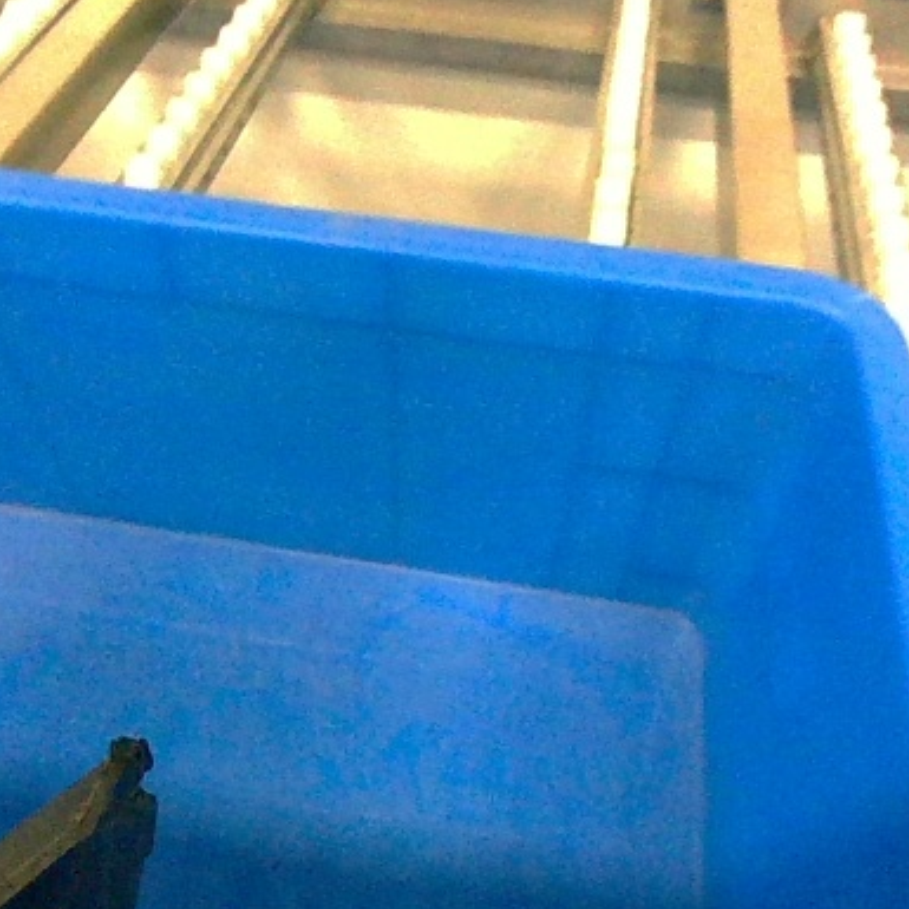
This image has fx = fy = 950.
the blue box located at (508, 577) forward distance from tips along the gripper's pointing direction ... 26.5 centimetres
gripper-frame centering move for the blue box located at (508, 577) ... 0.8 centimetres right, 13.0 centimetres down
